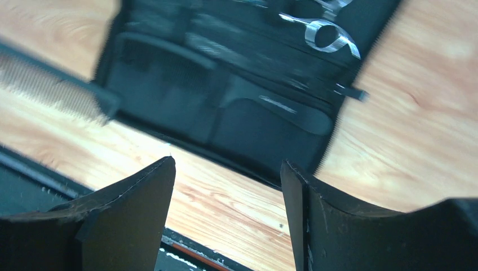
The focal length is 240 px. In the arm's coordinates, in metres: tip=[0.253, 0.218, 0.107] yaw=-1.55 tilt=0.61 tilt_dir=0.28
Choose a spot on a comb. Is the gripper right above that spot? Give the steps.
Comb: at (30, 79)
Where the gripper would land: (246, 129)
Error right in the picture ≈ -0.247 m
Error up in the picture ≈ 0.045 m
Picture right, in the arm's axes = (cos(yaw), sin(yaw)) = (cos(-1.55), sin(-1.55)) = (0.021, -1.000)
Picture up, in the arm's axes = (-sin(yaw), cos(yaw)) = (1.000, 0.021)
Move = error right · picture right + error up · picture up = -0.247 · (0.021, -1.000) + 0.045 · (1.000, 0.021) = (0.040, 0.248) m
Goal = tip + move = (0.253, 0.218) + (0.040, 0.248) = (0.293, 0.466) m
Length of the move = √(0.040² + 0.248²) = 0.251 m
Lined up (within 0.02 m)? 0.251 ≥ 0.02, so no
